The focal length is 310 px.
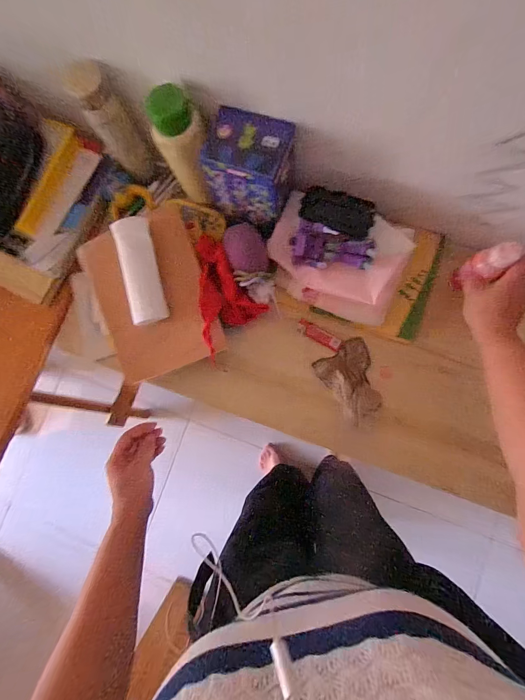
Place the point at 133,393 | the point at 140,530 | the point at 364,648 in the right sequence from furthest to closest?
the point at 133,393 > the point at 140,530 > the point at 364,648

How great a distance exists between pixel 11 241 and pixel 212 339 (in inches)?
16.17

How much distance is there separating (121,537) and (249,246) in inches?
17.71

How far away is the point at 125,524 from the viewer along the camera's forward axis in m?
0.387

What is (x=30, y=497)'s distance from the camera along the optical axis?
1.395 m

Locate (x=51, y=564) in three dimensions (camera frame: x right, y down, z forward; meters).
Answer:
(-1.037, 1.053, 1.503)

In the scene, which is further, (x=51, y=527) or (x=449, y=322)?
(x=51, y=527)

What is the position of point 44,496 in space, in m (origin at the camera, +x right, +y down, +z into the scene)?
(-1.034, 0.693, 1.448)

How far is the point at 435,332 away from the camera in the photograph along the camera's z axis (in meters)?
0.508

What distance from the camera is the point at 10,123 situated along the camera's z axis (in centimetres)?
53.3

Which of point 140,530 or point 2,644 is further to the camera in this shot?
point 2,644

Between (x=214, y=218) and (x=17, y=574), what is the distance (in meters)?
1.828

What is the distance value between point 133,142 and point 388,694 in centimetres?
71.4

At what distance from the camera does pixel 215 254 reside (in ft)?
1.639

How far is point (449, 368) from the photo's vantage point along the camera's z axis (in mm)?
504

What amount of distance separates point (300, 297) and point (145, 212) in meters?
0.336

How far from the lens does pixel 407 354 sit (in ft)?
1.723

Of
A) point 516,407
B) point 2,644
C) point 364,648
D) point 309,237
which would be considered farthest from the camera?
point 2,644

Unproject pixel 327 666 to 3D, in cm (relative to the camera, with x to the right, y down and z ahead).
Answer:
(4.6, 22.3, 21.6)

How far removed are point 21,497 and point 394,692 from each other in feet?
5.559

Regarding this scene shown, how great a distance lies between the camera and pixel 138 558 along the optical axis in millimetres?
388

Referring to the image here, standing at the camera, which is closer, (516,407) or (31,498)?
(516,407)

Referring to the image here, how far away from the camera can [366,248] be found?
45.3cm
